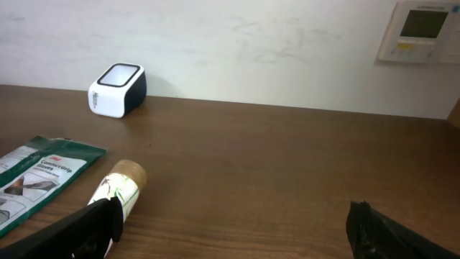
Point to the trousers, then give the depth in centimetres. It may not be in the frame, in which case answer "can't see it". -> can't see it
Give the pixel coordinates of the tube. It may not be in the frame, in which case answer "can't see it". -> x=118, y=188
